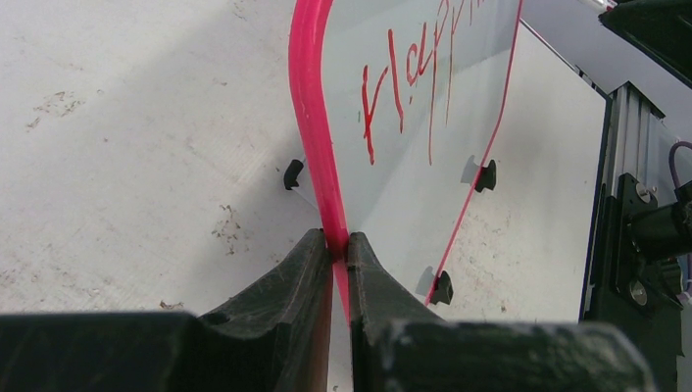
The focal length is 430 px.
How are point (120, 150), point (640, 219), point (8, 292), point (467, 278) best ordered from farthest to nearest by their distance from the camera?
point (640, 219) → point (467, 278) → point (120, 150) → point (8, 292)

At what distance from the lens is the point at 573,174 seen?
1.765 ft

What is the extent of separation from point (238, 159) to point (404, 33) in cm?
20.7

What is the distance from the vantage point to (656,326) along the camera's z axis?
49.1 centimetres

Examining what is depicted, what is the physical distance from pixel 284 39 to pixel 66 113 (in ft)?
0.639

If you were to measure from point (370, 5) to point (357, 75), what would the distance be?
0.068ft

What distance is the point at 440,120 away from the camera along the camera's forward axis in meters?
0.235

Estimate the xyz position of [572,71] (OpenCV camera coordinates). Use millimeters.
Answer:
(350, -193, 642)

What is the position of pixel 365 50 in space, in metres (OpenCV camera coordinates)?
(0.006, -0.045, 0.130)

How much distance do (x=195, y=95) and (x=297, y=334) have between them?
303mm

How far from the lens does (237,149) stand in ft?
1.091

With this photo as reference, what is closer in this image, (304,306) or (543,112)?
(304,306)

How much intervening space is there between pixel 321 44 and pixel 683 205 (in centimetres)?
52.2

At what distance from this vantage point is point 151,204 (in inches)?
11.39

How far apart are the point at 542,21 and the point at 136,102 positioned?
0.650 meters

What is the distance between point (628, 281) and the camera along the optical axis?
1.611 feet

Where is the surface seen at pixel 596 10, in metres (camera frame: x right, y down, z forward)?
(0.156, -0.115, 0.257)

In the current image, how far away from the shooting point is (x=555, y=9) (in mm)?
670

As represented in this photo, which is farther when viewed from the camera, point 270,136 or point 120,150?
point 270,136

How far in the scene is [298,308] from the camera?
3.18 inches

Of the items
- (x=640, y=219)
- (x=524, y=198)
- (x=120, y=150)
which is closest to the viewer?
(x=120, y=150)

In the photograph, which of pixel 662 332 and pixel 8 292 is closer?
pixel 8 292

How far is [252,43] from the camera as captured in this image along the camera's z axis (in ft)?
1.238
